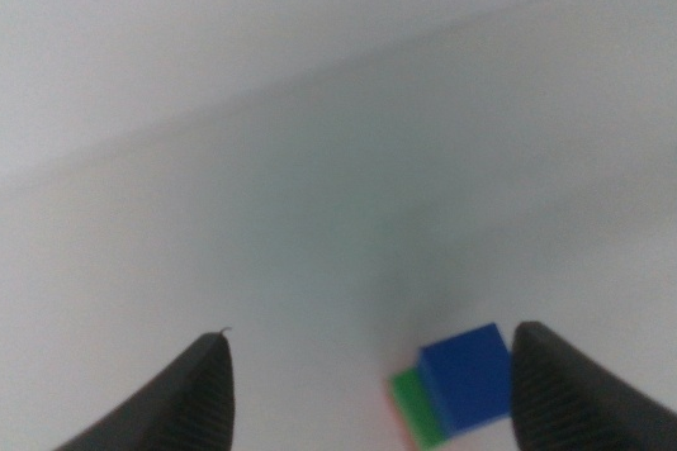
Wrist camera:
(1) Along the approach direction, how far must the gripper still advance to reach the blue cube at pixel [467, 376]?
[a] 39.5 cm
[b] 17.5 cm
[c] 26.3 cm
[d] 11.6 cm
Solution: b
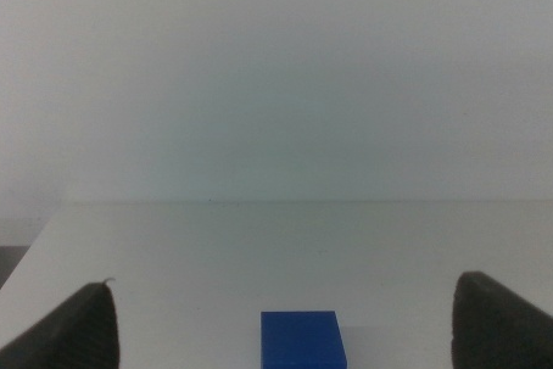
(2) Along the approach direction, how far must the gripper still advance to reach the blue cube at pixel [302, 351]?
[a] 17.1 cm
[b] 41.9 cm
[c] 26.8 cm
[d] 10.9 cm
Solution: a
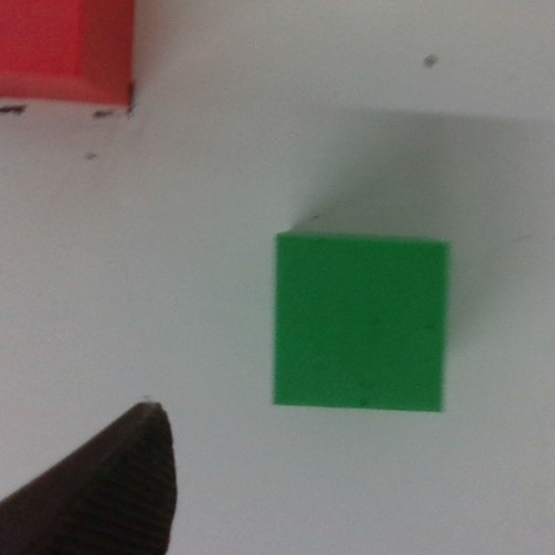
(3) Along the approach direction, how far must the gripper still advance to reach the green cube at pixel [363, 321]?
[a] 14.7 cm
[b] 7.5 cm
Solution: b
